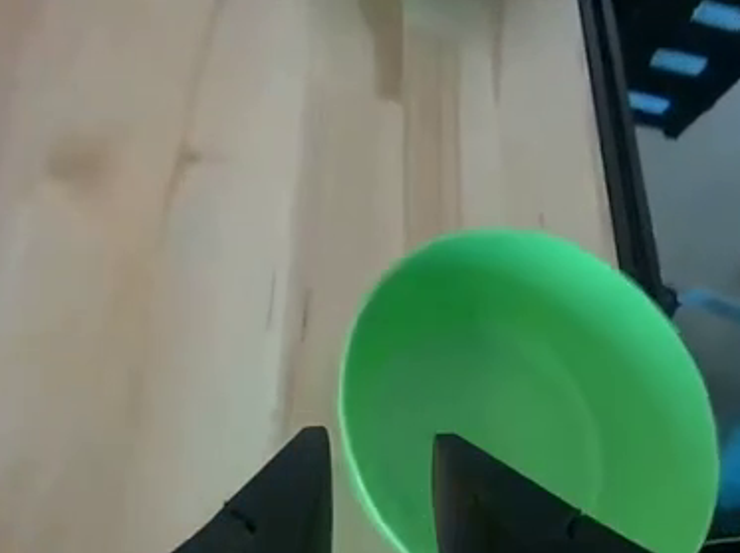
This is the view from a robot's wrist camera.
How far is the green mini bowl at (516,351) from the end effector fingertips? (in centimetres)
The gap between the jaw tips and the green mini bowl at (516,351) is about 14.8 centimetres.

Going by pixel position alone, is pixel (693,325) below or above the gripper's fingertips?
Pixel (693,325) appears above the gripper's fingertips in the photo.

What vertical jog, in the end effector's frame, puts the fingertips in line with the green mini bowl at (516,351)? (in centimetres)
The gripper's vertical error to the green mini bowl at (516,351), expressed in its own frame, is 2.9 centimetres down.

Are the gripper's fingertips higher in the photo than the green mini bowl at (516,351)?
No.

